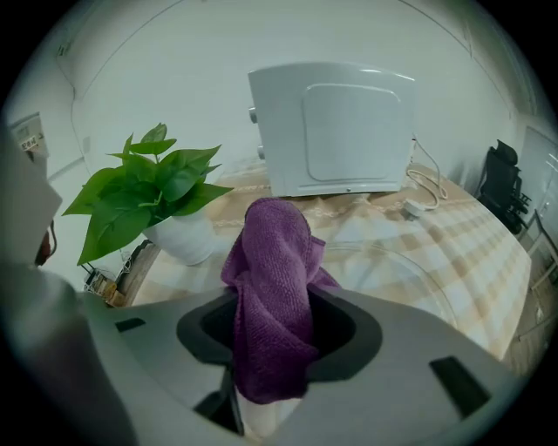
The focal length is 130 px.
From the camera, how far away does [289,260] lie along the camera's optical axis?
81 mm

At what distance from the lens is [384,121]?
15.6 centimetres

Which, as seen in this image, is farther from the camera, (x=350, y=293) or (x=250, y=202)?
(x=250, y=202)

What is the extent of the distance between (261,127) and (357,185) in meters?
0.215

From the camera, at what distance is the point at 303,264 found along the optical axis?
3.57 inches

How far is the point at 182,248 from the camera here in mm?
155

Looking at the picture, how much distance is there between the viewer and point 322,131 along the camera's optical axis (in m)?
0.186

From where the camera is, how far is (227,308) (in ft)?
0.225

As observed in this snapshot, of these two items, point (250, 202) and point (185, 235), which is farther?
point (250, 202)

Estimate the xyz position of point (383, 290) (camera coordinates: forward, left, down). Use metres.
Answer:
(0.116, -0.119, 0.079)

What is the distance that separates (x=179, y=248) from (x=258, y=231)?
13.9cm

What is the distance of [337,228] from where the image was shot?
199 mm

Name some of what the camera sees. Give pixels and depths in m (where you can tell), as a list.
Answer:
- purple cloth (269,305): 0.071 m
- glass plate (410,283)

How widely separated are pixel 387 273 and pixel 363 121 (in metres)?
0.233

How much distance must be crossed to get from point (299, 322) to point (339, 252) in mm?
124

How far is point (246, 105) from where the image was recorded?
62.1cm

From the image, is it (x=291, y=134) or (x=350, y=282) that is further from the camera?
(x=291, y=134)

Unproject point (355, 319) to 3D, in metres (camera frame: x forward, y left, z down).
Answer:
(0.049, -0.037, 0.047)
